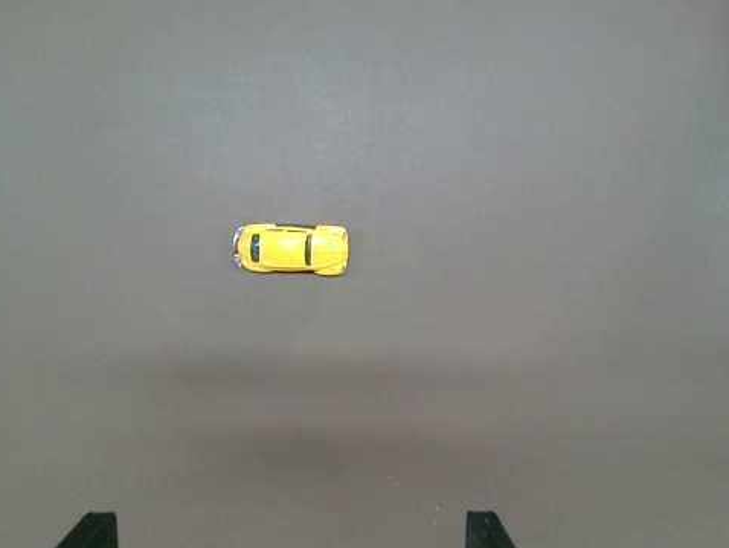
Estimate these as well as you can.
Operator: what's the forward distance to the yellow beetle car from the fingertips along the tool axis
(in centimeters) Format: JSON
Robot: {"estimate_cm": 39.2}
Operator: In the robot's wrist image, does the tool tip move up or down to aim at the yellow beetle car? Format: JSON
Robot: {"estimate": "up"}
Operator: distance left right from fingers to the yellow beetle car (centimeters)? Format: JSON Use signs: + is right.
Robot: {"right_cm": -4.9}
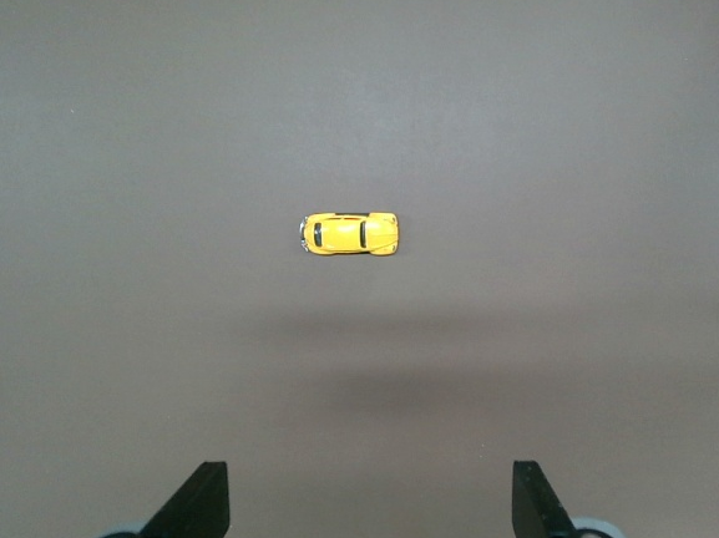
Operator: what's the forward distance to the yellow beetle car from the fingertips along the tool axis
(in centimeters) Format: JSON
Robot: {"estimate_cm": 36.9}
Operator: In the robot's wrist image, does the tool tip move up or down to aim at the yellow beetle car? Format: JSON
Robot: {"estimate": "up"}
Operator: distance left right from fingers to the yellow beetle car (centimeters)? Format: JSON Count right as positive.
Robot: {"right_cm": -6.8}
